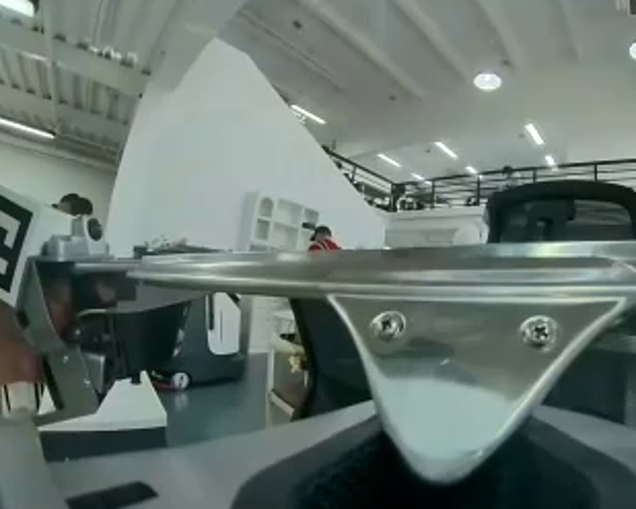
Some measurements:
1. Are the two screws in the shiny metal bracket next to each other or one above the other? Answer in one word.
Next
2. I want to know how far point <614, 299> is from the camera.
It's roughly 0.2 ft from the lens.
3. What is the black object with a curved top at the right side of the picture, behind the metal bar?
The back of a chair
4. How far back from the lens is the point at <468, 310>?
Roughly 0.3 ft.
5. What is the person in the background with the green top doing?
The person's top is red, not green.
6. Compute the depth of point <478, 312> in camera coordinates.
Its depth is about 0.3 ft.
